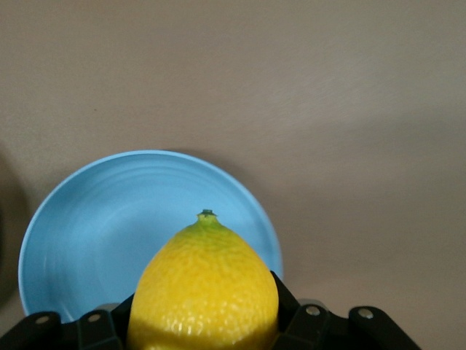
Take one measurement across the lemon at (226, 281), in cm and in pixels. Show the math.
Physical size: about 5.5 cm
Edges: (139, 281), (274, 281)
Size in the image = 274 - 139 = 135 px
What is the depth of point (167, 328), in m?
0.093
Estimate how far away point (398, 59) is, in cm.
23.3
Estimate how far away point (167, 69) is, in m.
0.219
